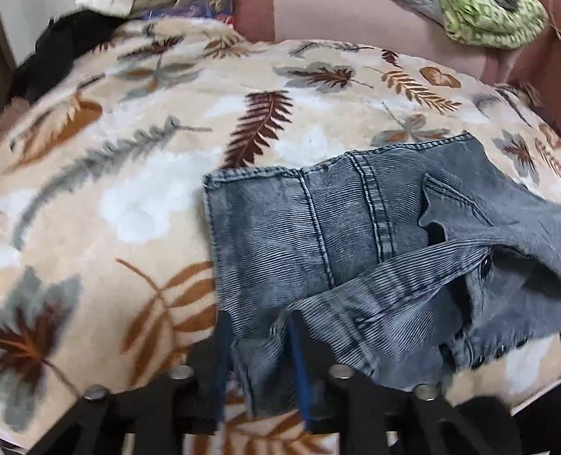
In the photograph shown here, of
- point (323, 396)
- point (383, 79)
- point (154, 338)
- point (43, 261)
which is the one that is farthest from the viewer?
point (383, 79)

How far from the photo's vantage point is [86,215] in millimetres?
232

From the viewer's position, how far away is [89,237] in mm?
218

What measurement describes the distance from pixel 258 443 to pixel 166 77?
1.684ft

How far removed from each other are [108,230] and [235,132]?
18.4 cm

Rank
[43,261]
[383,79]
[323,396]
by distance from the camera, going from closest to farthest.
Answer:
1. [323,396]
2. [43,261]
3. [383,79]

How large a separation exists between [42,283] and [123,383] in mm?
127

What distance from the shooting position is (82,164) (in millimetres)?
277

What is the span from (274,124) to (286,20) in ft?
1.400

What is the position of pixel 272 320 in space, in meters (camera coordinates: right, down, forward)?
(-0.005, 0.058, 0.170)

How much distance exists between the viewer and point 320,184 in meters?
0.218

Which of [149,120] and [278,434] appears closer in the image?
[278,434]

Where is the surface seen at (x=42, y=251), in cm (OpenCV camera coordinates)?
(-23.1, 2.0, 20.3)

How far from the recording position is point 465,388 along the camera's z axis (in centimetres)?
16.7

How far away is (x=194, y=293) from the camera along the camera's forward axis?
196 millimetres

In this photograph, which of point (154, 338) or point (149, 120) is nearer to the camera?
point (154, 338)

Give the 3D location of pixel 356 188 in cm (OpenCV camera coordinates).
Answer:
(5.9, -3.0, 21.3)

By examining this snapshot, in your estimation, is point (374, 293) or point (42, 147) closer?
point (374, 293)

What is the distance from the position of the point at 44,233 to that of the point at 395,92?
56.7 centimetres

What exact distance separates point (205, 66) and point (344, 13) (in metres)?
0.387

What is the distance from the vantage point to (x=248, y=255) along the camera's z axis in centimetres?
19.4

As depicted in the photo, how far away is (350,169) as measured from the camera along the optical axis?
0.221 m

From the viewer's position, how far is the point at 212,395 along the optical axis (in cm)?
6.8
